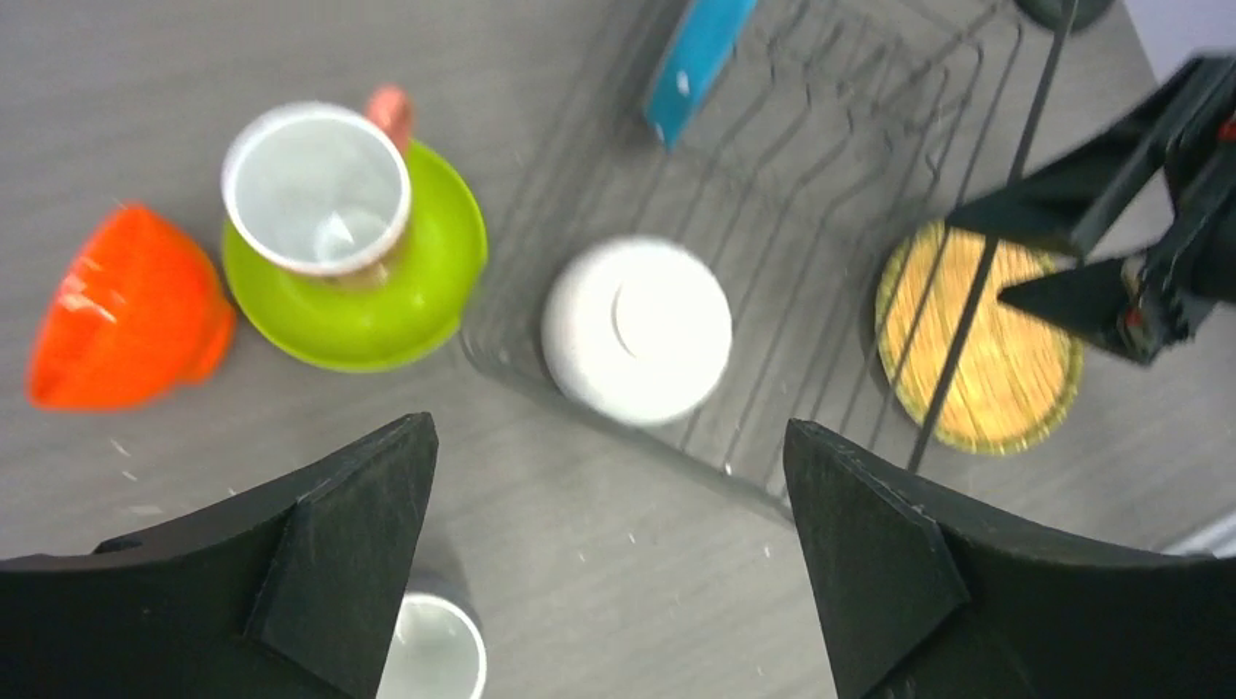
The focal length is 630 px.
Question: The lime-green plate and the pink mug: which one is nearer to the camera?
Answer: pink mug

Question: Compared to 200 mm, is the pink mug wider? Reply YES or NO.
Answer: NO

Question: So how far is the orange bowl at column 130, row 307 from the pink mug at column 319, row 188 (millimeters)? Just the number.
Answer: 104

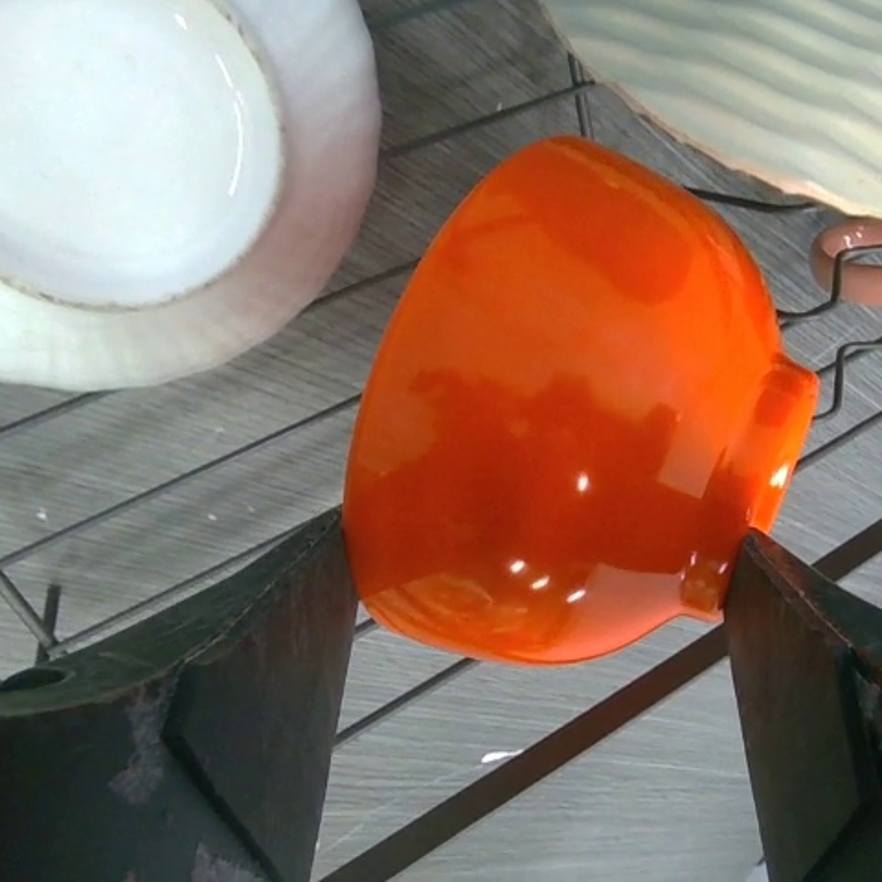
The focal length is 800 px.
Question: Compared to 150 mm, is the small orange bowl wider? Reply YES or NO.
Answer: NO

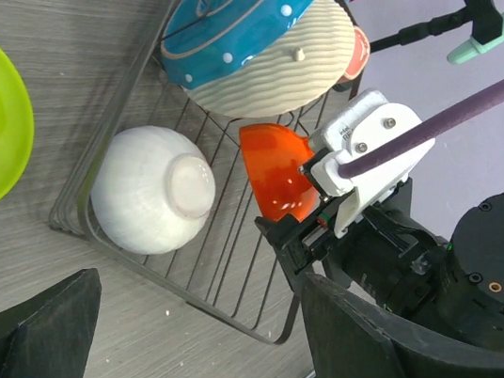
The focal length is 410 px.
Question: Compared to 60 mm, is the white bowl wider? Reply YES or NO.
Answer: YES

